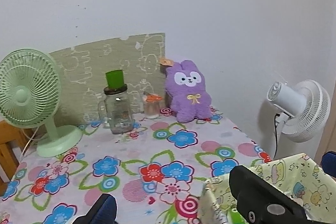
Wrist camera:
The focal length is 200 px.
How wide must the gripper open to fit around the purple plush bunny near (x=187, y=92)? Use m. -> Around 0.134 m.
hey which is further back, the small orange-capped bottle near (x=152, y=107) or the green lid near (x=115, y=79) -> The small orange-capped bottle.
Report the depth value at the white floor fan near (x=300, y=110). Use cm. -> Around 72.6 cm.
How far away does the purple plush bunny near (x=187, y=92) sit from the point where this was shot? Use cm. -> Around 61.2 cm.
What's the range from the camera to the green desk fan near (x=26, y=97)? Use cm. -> Around 34.1 cm.
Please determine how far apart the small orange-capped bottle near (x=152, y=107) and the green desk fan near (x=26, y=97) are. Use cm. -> Around 40.3 cm.
